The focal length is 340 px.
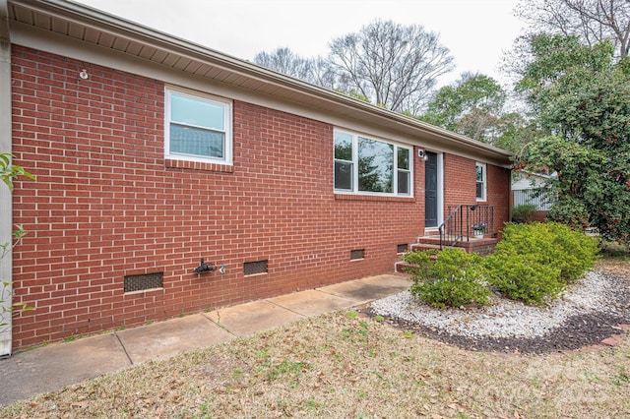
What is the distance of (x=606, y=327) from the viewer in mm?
4086

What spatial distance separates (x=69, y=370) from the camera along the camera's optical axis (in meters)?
2.79

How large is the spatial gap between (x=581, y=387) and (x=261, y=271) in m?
3.82

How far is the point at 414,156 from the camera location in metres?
7.92

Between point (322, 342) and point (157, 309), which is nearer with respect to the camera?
point (322, 342)

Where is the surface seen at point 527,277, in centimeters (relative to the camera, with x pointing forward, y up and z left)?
(454, -92, -284)

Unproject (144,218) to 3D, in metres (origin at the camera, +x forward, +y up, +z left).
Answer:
(3.94, -0.11, 1.99)

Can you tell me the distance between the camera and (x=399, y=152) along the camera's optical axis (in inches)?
303

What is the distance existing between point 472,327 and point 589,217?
753 centimetres

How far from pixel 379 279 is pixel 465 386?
382 cm

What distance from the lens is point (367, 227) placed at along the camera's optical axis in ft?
22.0

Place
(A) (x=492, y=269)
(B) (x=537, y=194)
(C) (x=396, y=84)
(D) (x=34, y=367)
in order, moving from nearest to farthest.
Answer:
1. (D) (x=34, y=367)
2. (A) (x=492, y=269)
3. (B) (x=537, y=194)
4. (C) (x=396, y=84)

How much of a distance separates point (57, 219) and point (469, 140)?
8.56 m

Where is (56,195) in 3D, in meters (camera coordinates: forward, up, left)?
(3.39, 0.14, 2.59)

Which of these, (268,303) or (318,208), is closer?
(268,303)

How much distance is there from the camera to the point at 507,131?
19703mm

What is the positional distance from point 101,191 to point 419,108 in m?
22.9

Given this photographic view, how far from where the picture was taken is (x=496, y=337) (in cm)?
365

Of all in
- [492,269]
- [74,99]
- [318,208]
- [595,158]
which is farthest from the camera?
[595,158]

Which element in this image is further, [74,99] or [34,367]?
[74,99]

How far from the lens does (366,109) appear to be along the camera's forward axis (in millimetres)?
6082

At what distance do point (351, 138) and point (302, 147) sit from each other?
136 cm

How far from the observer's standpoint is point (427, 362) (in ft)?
9.94
